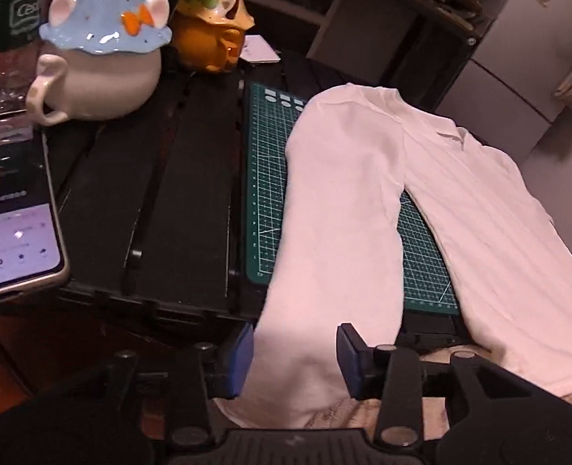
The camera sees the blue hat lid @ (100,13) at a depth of 180 millimeters.
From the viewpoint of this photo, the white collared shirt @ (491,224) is 381 millimeters away.
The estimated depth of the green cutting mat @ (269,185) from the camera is 270 millimeters.
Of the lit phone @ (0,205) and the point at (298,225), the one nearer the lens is the lit phone @ (0,205).
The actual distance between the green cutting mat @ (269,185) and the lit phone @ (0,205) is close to 190 millimeters.
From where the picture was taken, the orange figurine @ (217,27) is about 316 millimeters away.
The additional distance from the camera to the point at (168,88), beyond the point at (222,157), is 42 millimeters.
